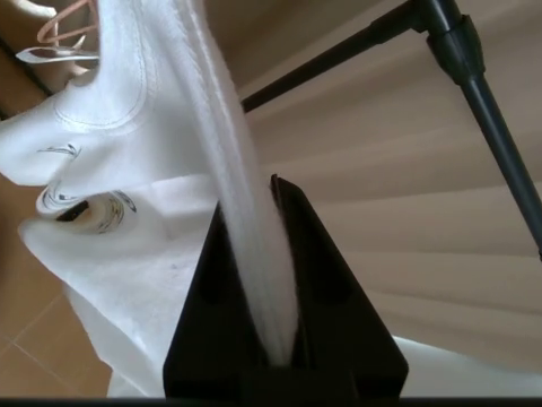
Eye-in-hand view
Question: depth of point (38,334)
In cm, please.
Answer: 110.4 cm

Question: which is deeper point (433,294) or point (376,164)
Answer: point (433,294)

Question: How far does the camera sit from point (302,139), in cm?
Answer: 98.6 cm

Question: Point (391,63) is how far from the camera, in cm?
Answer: 69.2 cm

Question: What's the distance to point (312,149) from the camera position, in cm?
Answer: 99.3 cm

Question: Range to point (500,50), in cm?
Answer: 56.5 cm

